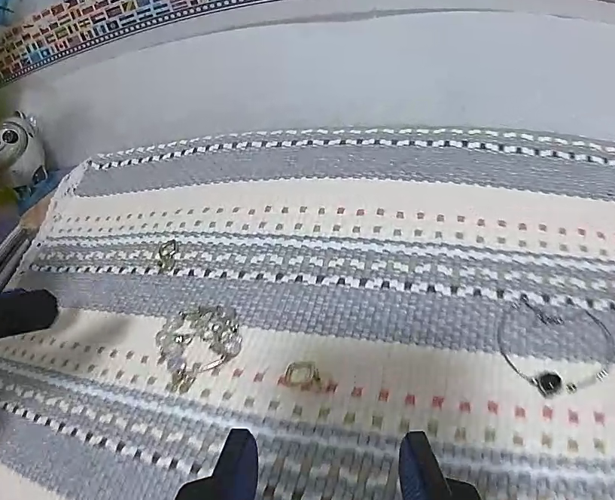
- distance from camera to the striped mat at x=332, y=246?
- 0.285m
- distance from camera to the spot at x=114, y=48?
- 0.373m
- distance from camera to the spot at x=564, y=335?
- 0.204m
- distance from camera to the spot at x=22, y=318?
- 0.188m
